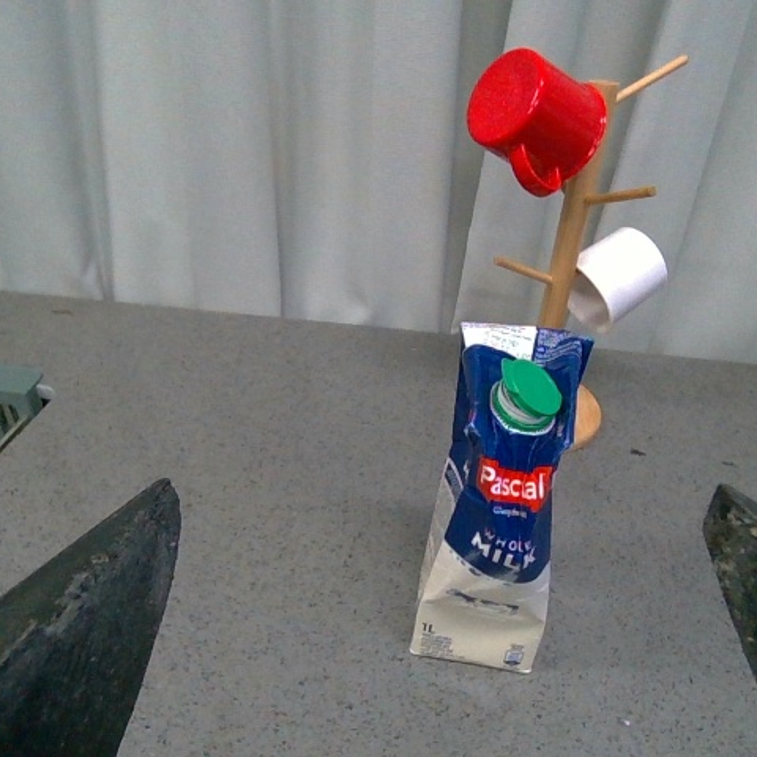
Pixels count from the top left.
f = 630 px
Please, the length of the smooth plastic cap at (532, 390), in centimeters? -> 3.4 cm
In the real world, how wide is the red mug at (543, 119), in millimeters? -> 93 mm
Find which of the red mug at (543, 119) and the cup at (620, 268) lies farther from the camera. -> the cup
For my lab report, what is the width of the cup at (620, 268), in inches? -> 3.3 in
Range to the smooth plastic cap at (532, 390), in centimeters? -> 28.4 cm
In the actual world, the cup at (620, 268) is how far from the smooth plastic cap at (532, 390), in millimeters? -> 283 mm
